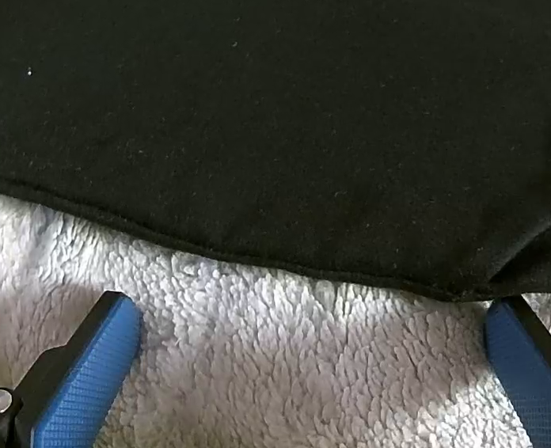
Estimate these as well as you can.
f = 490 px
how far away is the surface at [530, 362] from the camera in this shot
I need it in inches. 3.3
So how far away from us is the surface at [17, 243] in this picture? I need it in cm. 12.6
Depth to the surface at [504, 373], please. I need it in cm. 9.5
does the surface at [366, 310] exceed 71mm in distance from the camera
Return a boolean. true
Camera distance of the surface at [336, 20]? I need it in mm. 160
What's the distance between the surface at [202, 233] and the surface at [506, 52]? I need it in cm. 11.8
